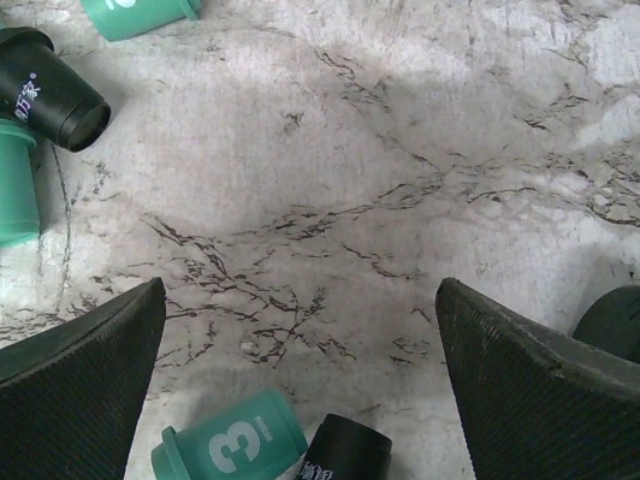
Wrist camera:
Prompt: Depth estimate for the spot at (315, 412), please. (in centimeters) No need to be exact. Answer in a sentence.
Response: The camera sees the spot at (315, 412) at a depth of 17cm.

Prompt: I want the one farther from the camera, the spot at (49, 47) or the spot at (87, 412). Answer in a sentence.
Response: From the camera's viewpoint, the farther of the spot at (49, 47) and the spot at (87, 412) is the spot at (49, 47).

Prompt: From this vantage point, how far off is the spot at (13, 433)? (in centimeters) No need to be exact. Tell me briefly.
Response: The spot at (13, 433) sits 7cm from the camera.

Prompt: The spot at (49, 46) — depth? (in centimeters) No need to be exact. Tell me briefly.
Response: The scene depth at the spot at (49, 46) is 18cm.

Prompt: depth of the spot at (278, 306)
(in centimeters) No need to be exact. Answer in a sentence.
Response: Looking through the camera, the spot at (278, 306) is about 18cm away.

Prompt: Where along the depth axis is the spot at (523, 290), counting from the camera? (in centimeters) No need to be exact. Answer in a sentence.
Response: In this image, the depth of the spot at (523, 290) is roughly 19cm.

Prompt: Compute the norm of the vector from the spot at (315, 412) to the spot at (87, 412). (in centimeters) No need to be exact. Answer in a sentence.
Response: Measured in 3D, the distance from the spot at (315, 412) to the spot at (87, 412) is 10cm.

